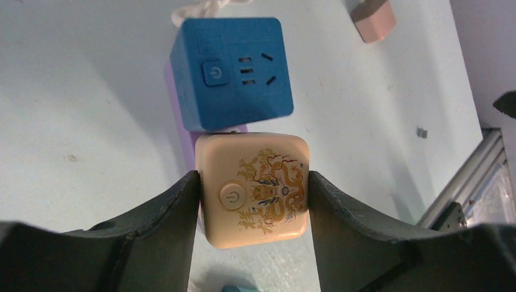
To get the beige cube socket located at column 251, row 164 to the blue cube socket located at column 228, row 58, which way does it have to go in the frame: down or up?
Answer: Up.
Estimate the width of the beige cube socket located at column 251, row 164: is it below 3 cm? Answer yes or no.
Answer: No.
